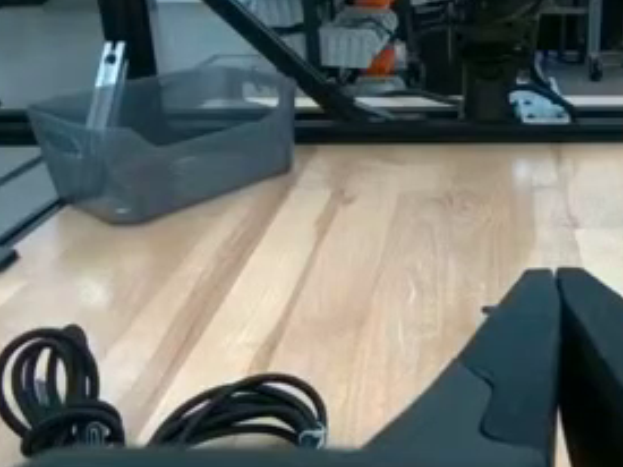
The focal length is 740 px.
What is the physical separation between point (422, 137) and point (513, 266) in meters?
0.279

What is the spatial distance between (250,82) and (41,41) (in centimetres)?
433.8

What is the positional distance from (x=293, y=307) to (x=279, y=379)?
0.346 ft

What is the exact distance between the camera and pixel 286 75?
74.5 centimetres

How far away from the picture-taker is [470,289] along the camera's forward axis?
46.2cm

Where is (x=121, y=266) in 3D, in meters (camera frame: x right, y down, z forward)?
(-0.126, 0.021, 0.550)

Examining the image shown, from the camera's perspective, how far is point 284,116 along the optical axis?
666 millimetres

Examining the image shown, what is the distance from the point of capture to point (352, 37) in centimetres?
277.1

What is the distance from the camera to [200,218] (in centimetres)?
61.2

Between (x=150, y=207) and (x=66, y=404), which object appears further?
(x=150, y=207)

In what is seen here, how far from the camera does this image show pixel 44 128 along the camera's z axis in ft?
2.111

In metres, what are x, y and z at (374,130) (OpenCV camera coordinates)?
(0.065, -0.104, 0.744)

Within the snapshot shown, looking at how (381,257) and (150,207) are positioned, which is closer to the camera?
(381,257)

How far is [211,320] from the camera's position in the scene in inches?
18.37

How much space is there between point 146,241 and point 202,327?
0.143m

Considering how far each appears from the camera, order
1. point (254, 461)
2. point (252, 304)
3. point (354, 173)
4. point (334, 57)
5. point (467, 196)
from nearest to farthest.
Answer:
point (254, 461), point (252, 304), point (467, 196), point (354, 173), point (334, 57)

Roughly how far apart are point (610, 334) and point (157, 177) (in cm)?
55.3

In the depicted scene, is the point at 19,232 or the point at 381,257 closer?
the point at 381,257

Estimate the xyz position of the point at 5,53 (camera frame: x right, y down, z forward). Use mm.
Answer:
(-1655, -1014, 4463)

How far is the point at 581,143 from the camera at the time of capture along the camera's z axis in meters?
0.694

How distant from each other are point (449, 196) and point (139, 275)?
0.244 meters

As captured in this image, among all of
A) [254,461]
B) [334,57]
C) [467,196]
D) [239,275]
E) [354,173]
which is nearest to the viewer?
[254,461]

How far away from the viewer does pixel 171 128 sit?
0.726m
